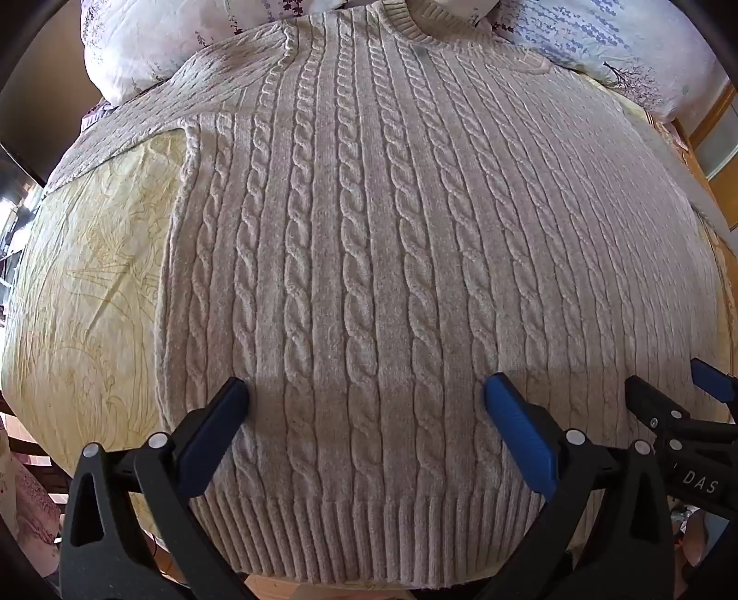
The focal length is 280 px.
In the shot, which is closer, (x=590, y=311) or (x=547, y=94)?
(x=590, y=311)

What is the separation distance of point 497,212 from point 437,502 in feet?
0.47

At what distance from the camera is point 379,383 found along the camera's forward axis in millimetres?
114

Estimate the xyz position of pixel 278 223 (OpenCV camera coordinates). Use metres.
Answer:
(-0.044, -0.039, 0.132)

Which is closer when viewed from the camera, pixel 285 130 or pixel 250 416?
pixel 250 416

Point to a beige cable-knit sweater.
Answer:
(369, 230)

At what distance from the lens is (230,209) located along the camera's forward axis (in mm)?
134

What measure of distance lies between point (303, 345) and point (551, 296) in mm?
122

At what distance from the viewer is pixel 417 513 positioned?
0.321 feet

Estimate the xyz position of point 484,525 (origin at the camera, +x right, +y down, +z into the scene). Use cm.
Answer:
(5.5, 10.4, 9.4)

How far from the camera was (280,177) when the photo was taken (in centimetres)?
14.0

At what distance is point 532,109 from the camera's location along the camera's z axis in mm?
168

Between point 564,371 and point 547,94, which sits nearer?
point 564,371

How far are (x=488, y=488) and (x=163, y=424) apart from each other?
0.16 meters

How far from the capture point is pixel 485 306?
0.12m

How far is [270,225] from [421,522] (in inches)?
6.19

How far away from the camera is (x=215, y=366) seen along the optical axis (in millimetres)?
115

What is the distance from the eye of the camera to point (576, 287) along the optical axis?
12.4 cm

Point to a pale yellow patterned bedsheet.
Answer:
(92, 300)
